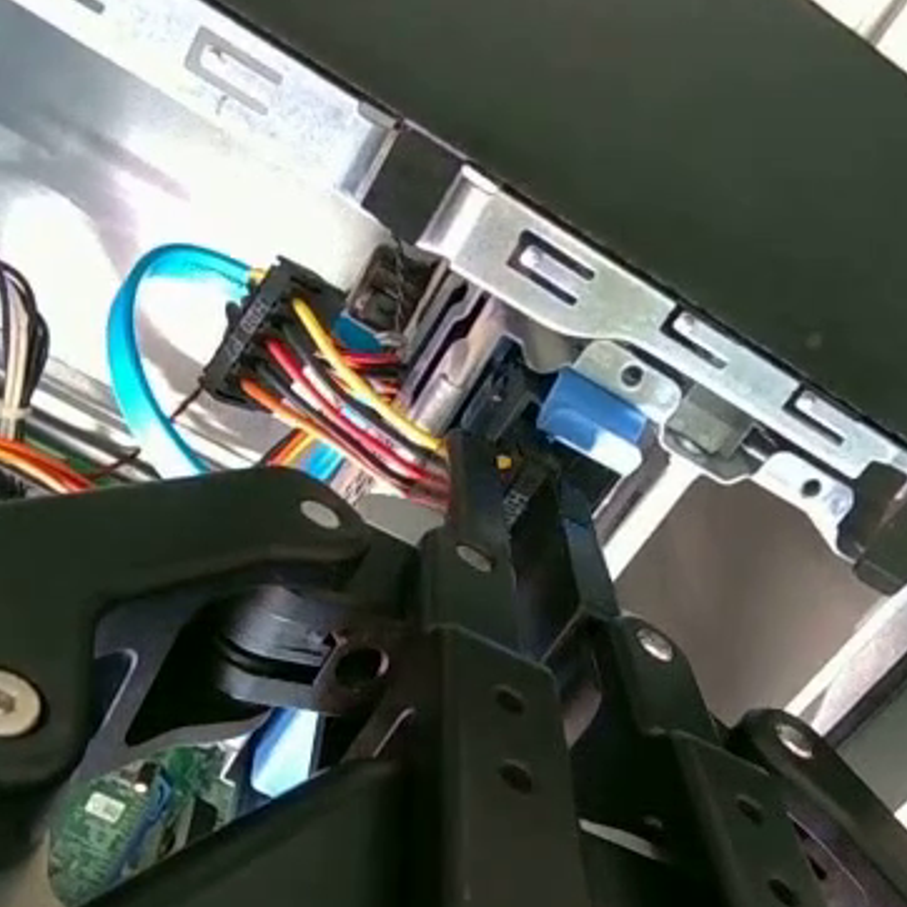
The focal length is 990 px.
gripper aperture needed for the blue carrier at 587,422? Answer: 1.1 centimetres.
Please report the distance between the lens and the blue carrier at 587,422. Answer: 15.1 centimetres.
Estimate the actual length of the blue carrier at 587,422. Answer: 1.7 centimetres.
